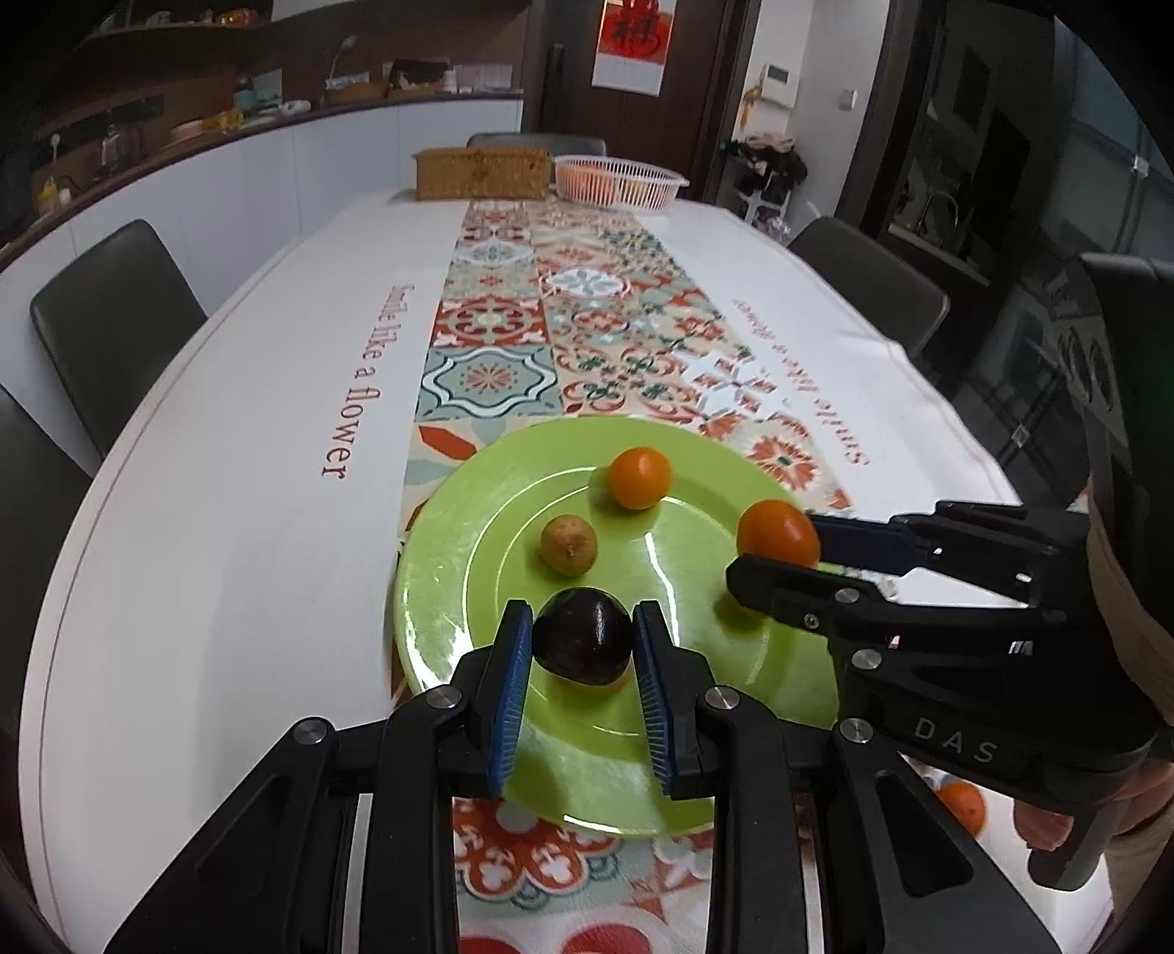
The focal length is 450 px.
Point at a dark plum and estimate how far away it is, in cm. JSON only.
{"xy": [582, 635], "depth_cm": 11.2}
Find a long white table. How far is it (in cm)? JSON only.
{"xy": [219, 439], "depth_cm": 24.6}
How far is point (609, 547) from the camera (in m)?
0.225
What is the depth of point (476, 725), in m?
0.073
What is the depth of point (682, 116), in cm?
155.9
